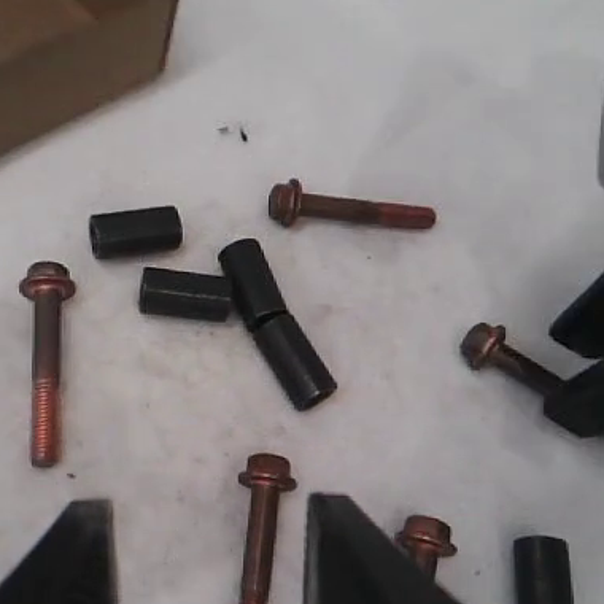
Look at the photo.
Length of the short sleeve at (135, 232)?
Approximately 35 millimeters
What's the camera's distance to the short sleeve at (135, 232)?
Approximately 287 millimeters
Estimate the short sleeve at (135, 232)'s real width, not how big it looks in the image.
Approximately 16 millimeters
So how far is the lone sleeve at (542, 588) from the short sleeve at (135, 232)?
Approximately 185 millimeters
